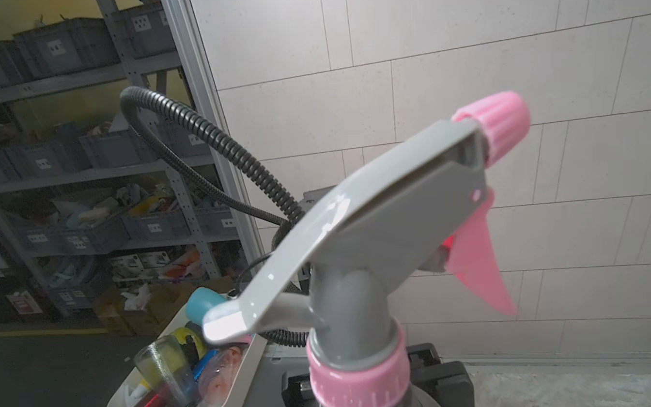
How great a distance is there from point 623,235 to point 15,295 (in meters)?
3.679

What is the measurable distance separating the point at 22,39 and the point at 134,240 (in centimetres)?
107.8

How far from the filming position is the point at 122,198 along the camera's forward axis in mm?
2478

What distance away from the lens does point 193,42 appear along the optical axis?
22.64 inches

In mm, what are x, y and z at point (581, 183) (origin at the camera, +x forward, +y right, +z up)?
(542, 441, 30)

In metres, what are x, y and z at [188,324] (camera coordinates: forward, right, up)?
(0.827, -0.350, -0.294)

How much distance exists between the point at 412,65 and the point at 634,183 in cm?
41.5

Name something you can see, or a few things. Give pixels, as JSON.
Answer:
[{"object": "pink collar", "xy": [357, 380]}]

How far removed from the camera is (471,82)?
1.731ft

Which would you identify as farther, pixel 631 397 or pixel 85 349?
pixel 85 349

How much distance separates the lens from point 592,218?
55.6 centimetres

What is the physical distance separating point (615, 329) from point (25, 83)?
2718mm

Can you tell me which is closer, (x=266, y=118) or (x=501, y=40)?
(x=501, y=40)

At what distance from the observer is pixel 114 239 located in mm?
2220

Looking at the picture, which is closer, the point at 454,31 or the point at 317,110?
the point at 454,31

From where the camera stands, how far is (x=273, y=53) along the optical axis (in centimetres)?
57.6

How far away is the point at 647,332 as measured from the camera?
1.992 ft

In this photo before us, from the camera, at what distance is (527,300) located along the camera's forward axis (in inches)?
25.09
